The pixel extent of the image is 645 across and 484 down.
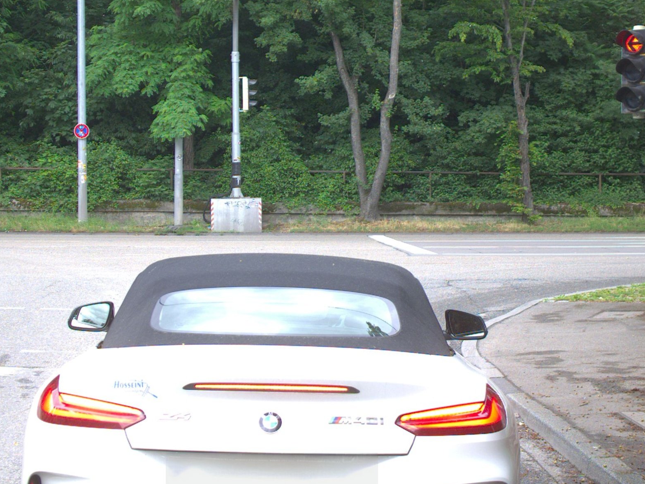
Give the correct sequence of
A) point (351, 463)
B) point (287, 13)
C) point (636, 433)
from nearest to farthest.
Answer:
point (351, 463) → point (636, 433) → point (287, 13)

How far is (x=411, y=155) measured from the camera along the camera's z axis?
41.4m

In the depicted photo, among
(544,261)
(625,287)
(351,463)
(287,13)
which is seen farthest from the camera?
(287,13)

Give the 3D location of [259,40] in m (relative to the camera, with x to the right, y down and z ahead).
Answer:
(-2.10, -6.61, 46.61)

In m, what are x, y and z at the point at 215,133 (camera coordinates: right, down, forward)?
(-3.32, -3.34, 43.78)

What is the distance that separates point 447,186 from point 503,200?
1688mm

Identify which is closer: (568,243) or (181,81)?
(568,243)

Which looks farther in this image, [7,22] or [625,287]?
[7,22]

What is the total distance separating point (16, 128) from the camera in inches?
1731

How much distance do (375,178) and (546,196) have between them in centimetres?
511

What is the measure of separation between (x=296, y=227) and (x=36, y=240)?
8.20m

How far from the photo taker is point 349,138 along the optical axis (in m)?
42.9

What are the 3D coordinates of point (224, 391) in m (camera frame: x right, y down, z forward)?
(-0.32, 0.49, 4.65)

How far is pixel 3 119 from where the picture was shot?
146 ft

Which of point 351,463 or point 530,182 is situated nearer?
point 351,463

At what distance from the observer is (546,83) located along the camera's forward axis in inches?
1678

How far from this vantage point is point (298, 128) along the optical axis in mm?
42326

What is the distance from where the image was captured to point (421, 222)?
40002 millimetres

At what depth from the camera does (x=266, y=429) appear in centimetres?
466

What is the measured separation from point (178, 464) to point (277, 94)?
39.2m

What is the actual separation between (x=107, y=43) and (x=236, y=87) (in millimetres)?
4234

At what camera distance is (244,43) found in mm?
43930

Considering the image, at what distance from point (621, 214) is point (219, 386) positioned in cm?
3728
